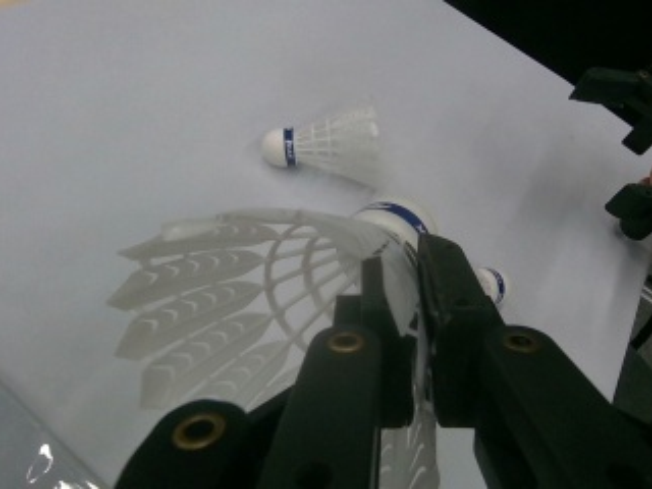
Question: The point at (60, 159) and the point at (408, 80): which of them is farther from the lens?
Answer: the point at (408, 80)

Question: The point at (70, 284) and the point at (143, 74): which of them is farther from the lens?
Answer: the point at (143, 74)

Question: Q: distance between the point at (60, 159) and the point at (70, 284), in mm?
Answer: 84 millimeters

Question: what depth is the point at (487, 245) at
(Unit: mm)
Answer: 320 millimeters

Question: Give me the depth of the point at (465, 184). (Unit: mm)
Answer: 346 millimeters

